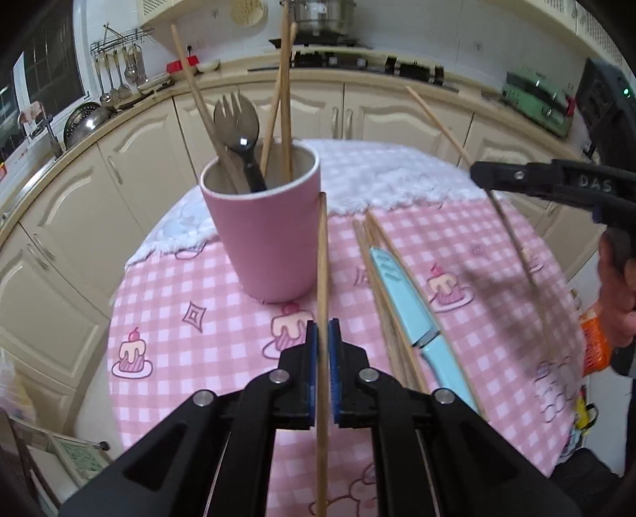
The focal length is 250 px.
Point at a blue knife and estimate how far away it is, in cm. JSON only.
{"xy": [420, 327], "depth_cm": 18.1}
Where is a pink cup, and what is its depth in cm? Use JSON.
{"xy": [268, 232], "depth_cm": 14.3}
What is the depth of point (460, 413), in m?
0.057
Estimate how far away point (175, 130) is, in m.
0.892
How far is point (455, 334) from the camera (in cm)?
18.4
